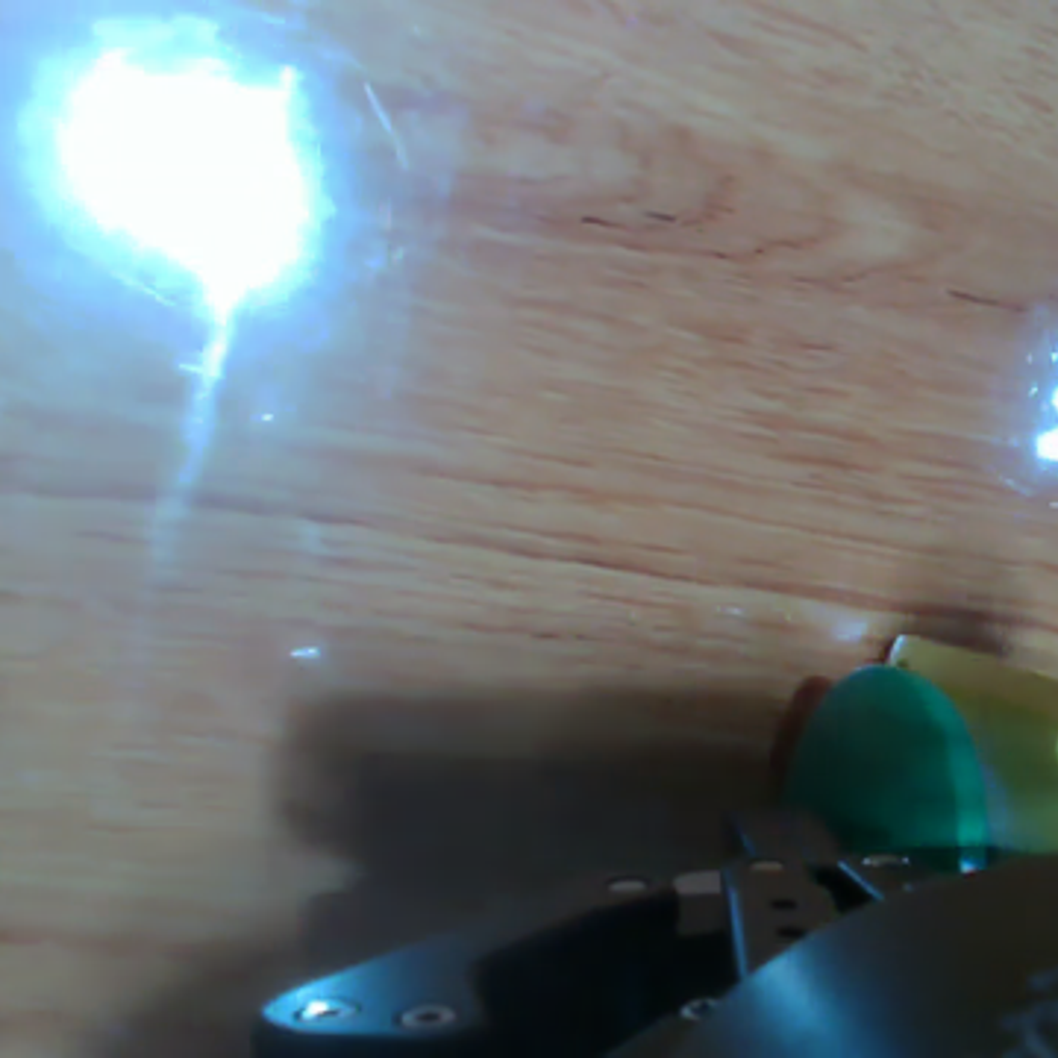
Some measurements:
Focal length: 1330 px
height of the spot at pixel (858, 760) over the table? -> 43 mm.
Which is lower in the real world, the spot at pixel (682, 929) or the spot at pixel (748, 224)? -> The spot at pixel (748, 224).
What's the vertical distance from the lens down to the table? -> 241 mm.
